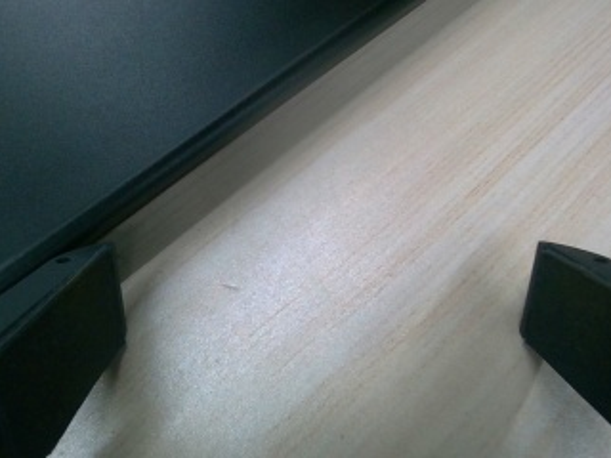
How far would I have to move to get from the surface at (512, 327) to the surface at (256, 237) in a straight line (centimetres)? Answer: 7.8 cm
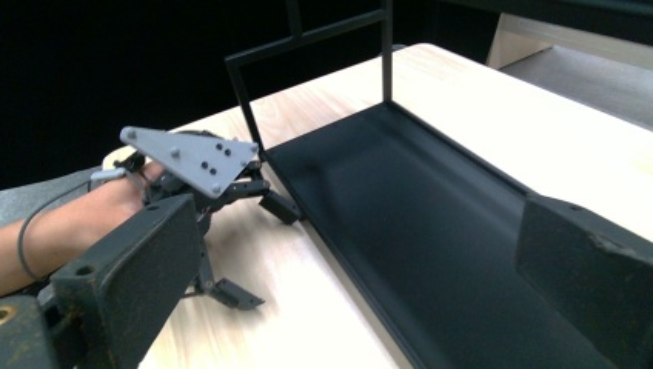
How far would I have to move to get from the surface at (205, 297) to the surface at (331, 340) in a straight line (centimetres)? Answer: 11.4 cm
